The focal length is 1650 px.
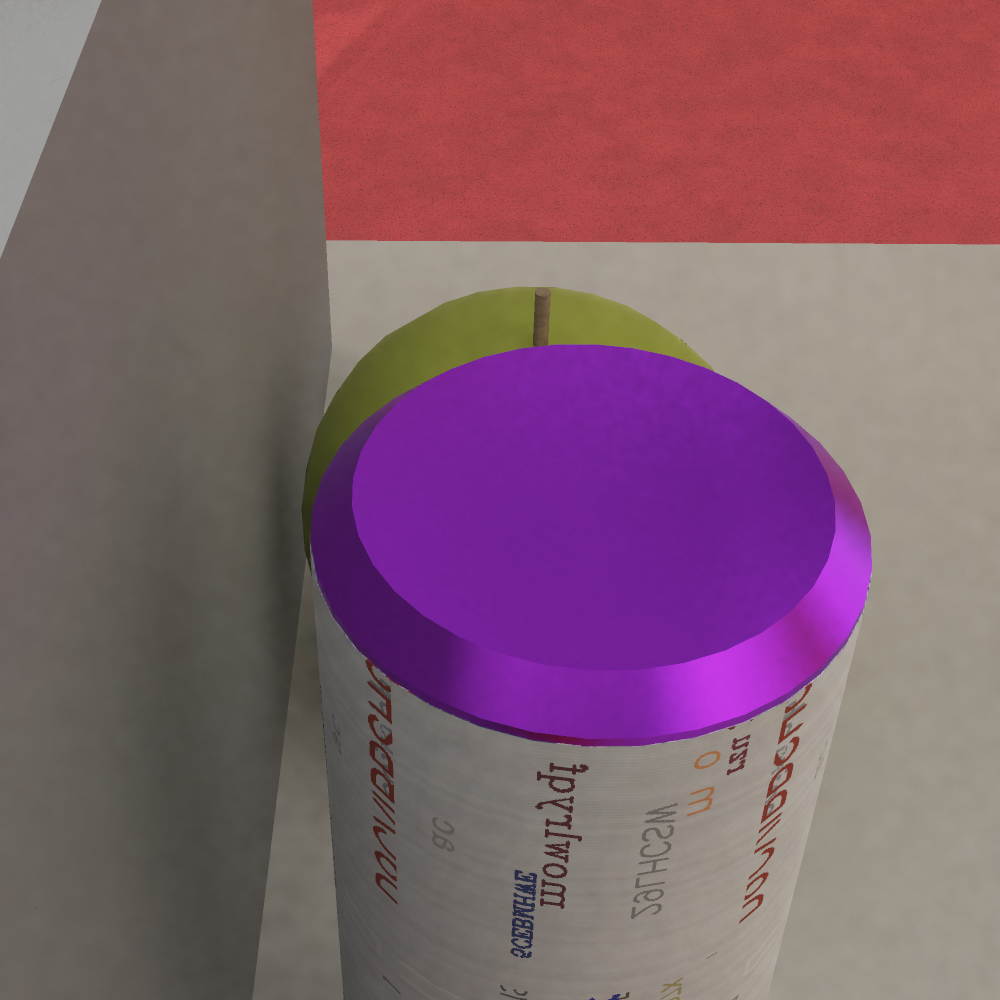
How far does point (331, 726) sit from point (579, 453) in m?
0.04

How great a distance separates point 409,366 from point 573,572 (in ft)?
0.43

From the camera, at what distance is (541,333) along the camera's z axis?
0.871 ft

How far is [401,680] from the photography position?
14.2 cm

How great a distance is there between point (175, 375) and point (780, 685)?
81mm

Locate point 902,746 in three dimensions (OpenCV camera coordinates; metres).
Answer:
(0.074, 0.045, 0.304)

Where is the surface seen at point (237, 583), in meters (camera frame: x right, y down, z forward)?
(-0.038, 0.012, 0.238)

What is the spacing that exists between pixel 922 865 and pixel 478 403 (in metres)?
0.16

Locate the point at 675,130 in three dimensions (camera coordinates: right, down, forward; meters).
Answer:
(0.194, -0.409, 1.827)

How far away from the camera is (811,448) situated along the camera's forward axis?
0.16 m

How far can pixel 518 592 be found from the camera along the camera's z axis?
14.4 centimetres

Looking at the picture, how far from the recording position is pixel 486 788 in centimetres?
14.4

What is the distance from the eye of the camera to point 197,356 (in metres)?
0.20

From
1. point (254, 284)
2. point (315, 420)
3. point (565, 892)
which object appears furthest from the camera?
point (315, 420)

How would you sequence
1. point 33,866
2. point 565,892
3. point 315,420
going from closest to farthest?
point 33,866, point 565,892, point 315,420

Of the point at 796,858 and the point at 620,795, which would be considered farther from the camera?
the point at 796,858

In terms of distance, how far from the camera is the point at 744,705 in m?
0.14

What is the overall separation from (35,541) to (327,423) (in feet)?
0.51

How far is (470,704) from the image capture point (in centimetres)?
13.9

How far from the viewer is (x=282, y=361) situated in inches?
11.39

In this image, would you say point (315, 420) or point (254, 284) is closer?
point (254, 284)
